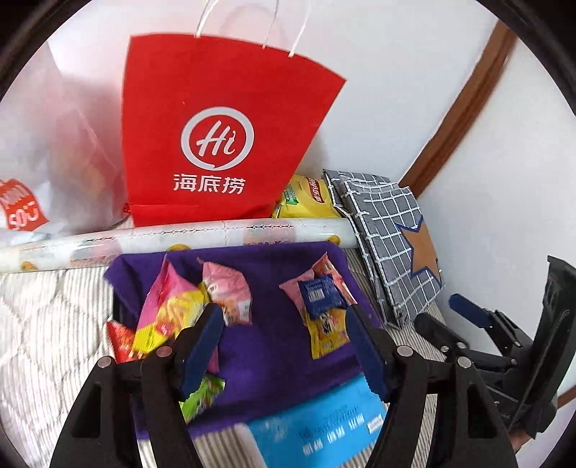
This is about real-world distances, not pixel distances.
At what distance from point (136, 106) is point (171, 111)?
40mm

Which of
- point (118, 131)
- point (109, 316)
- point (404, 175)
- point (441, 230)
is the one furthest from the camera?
point (404, 175)

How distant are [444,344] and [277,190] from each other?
0.919 feet

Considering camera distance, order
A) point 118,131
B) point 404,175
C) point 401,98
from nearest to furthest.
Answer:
point 118,131 → point 401,98 → point 404,175

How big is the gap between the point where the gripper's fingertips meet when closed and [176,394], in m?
0.08

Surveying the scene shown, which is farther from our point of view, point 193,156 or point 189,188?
point 189,188

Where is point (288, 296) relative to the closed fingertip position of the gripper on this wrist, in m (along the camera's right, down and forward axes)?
(0.005, 0.030, 0.179)

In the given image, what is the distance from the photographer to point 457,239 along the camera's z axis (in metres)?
0.49

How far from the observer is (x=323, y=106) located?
0.21 metres

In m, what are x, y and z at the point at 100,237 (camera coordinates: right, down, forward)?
(-0.226, -0.015, 0.201)

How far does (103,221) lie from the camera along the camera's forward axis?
0.23m

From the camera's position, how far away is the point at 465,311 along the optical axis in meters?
0.17

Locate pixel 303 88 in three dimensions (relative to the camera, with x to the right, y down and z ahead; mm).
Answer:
(20, -170, 187)

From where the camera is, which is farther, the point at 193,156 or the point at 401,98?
the point at 401,98

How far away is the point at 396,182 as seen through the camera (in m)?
0.60

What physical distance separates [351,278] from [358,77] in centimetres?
36.0

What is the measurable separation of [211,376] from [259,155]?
10.35 inches

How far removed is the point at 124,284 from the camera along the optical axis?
20.4cm

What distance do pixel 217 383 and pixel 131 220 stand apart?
27.1cm

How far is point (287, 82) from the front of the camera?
0.587 feet

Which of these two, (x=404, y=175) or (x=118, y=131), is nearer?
(x=118, y=131)

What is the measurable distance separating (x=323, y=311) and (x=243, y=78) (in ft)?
0.94

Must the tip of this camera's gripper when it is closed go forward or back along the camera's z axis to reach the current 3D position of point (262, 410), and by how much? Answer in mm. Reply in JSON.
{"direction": "forward", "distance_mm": 50}

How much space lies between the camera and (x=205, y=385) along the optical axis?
179mm

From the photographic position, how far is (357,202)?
36.6 cm

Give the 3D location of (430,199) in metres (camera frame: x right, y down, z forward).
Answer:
(0.441, -0.153, 0.551)

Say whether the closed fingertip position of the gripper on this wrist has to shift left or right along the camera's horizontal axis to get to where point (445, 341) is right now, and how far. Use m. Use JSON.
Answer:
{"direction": "right", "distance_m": 0.117}
